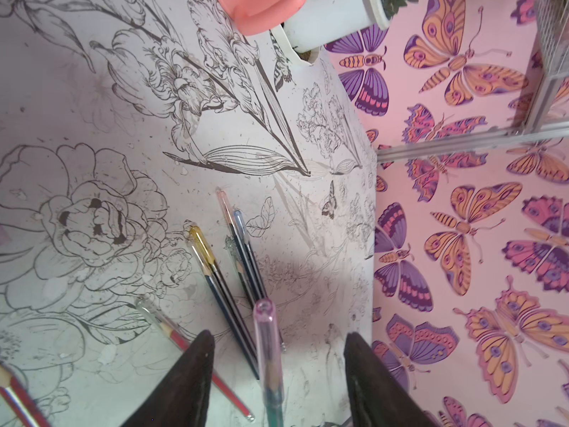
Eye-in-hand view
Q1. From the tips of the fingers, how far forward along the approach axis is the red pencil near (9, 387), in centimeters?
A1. 1.2

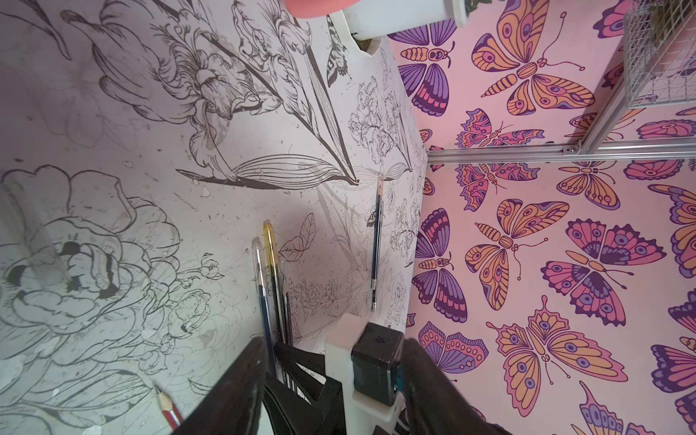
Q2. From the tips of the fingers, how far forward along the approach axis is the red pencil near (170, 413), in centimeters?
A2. 2.9

